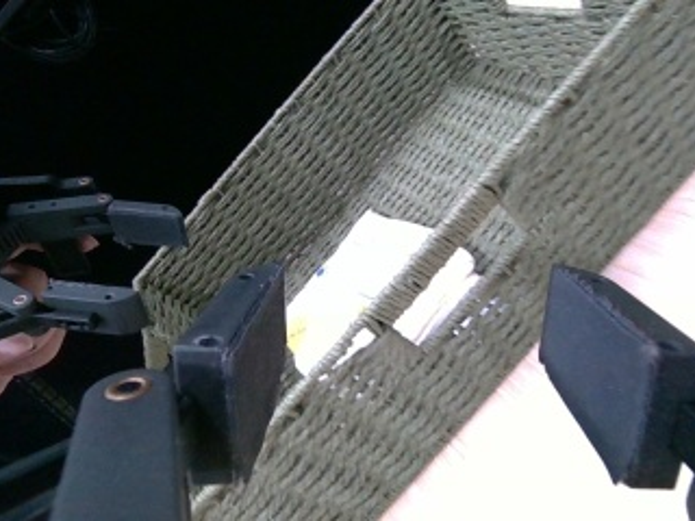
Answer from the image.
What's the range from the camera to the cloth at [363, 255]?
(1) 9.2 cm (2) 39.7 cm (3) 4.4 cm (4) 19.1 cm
(2)
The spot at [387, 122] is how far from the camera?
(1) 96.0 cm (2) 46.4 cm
(2)
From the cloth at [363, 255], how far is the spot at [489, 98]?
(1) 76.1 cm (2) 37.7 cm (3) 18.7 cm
(3)
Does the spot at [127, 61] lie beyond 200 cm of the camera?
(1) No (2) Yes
(1)
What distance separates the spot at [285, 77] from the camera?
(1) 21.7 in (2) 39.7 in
(2)
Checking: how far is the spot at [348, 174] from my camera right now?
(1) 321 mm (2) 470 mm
(2)
